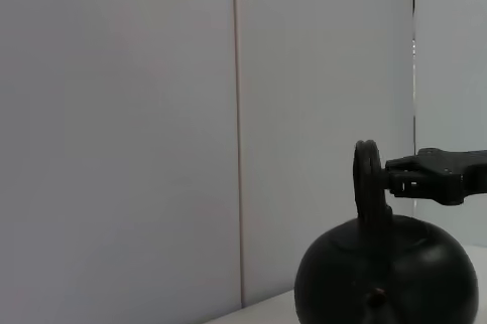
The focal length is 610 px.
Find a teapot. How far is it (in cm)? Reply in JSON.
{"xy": [385, 304], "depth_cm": 40.7}
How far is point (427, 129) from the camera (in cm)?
96.7
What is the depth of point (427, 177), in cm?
47.8
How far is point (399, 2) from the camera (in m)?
0.925
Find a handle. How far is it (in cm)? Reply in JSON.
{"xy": [364, 177], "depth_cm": 44.9}
